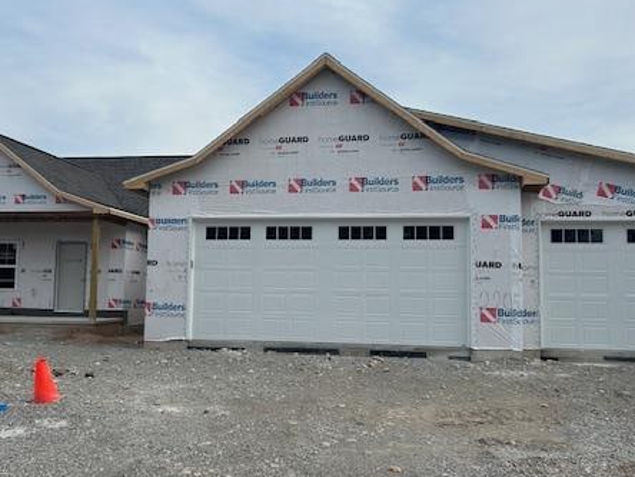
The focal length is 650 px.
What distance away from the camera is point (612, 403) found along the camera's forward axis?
8785 millimetres

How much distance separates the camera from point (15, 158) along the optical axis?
17.1m

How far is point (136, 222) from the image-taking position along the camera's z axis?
18.7m

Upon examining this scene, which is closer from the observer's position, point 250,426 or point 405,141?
point 250,426

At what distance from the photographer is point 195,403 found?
8.22 metres

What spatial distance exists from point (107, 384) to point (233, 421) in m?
2.98

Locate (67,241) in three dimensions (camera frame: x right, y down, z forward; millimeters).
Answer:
(-7306, 84, 18845)

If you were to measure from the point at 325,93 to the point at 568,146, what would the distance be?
4.91 meters

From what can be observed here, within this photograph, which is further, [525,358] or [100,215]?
[100,215]

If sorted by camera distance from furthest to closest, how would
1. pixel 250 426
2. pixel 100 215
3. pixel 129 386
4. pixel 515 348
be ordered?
1. pixel 100 215
2. pixel 515 348
3. pixel 129 386
4. pixel 250 426

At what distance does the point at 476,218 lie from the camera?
40.9 feet

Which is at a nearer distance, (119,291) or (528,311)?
(528,311)

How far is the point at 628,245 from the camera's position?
12.8 meters

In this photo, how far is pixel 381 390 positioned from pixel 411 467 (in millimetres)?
3634

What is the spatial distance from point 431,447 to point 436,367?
5129mm

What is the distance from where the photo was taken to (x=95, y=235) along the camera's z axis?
657 inches

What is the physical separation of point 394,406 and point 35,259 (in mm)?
14034

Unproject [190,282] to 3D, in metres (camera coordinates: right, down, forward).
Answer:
(-2.60, 0.91, 13.27)

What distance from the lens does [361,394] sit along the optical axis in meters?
9.05

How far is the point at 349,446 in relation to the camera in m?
6.42

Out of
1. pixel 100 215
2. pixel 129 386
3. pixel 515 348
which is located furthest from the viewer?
pixel 100 215

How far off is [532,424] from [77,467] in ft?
16.2

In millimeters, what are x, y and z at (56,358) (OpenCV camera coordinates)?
(-4722, 2173, 11642)
